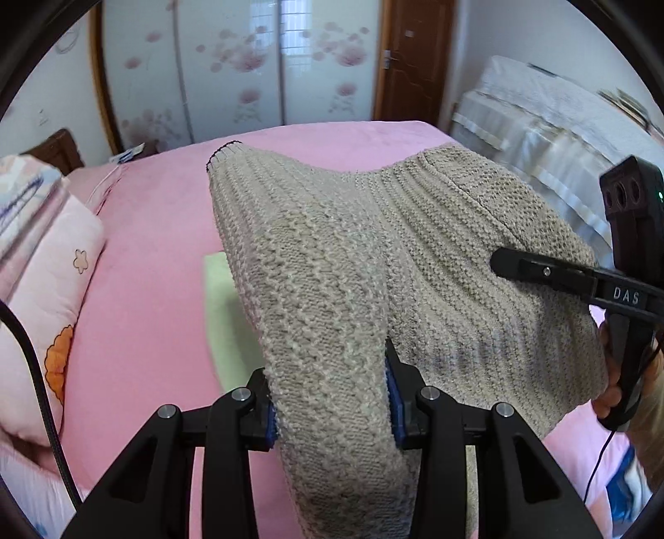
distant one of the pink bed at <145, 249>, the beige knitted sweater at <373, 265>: The pink bed.
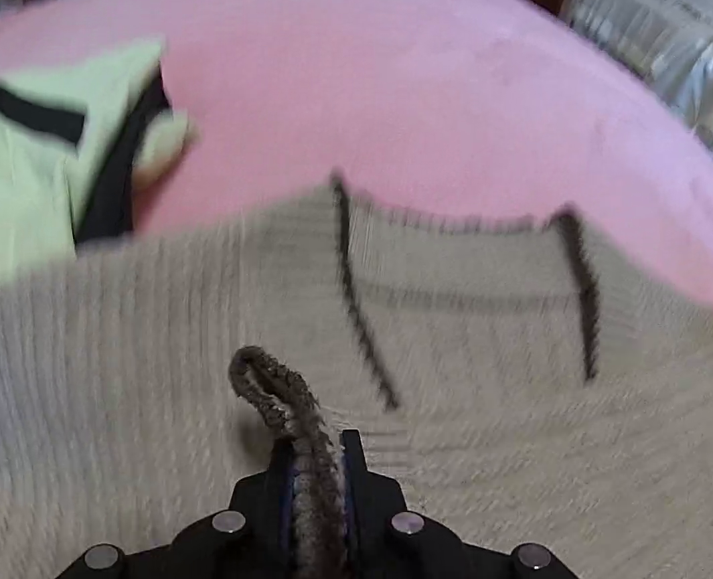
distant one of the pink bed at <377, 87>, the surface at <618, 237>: The pink bed at <377, 87>.
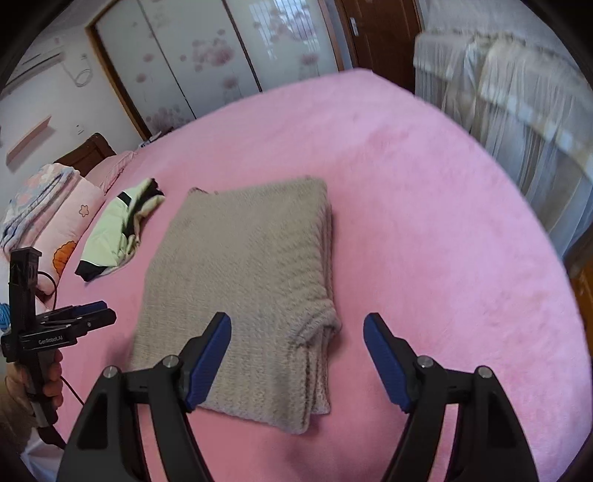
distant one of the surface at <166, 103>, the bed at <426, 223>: The surface at <166, 103>.
